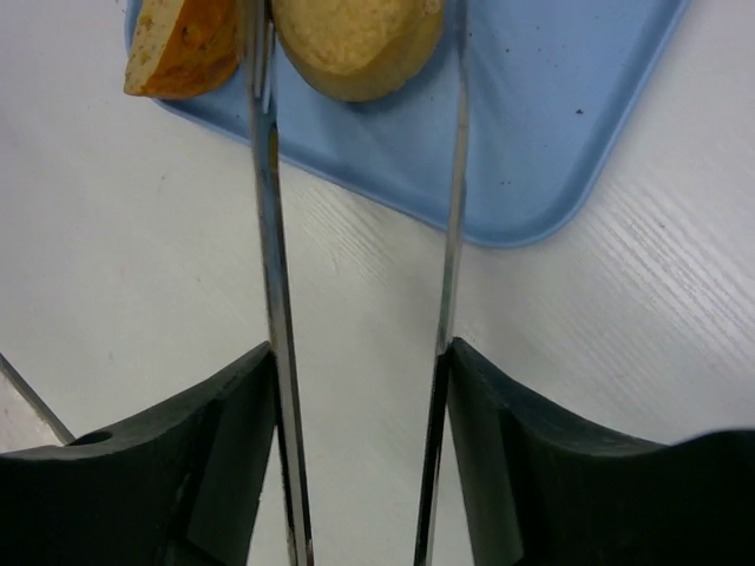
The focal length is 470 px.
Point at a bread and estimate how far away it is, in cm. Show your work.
Position in the image: (355, 50)
Edge pixels: (284, 50), (433, 50)
Size in pixels = 433 - 284 = 149 px
Actual size: about 5.4 cm
Depth = focal length * actual size / size in pixels = 470 * 5.4 / 149 = 17.0 cm
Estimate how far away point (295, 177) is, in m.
0.22
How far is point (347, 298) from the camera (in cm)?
22.3
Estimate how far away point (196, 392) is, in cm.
9.8
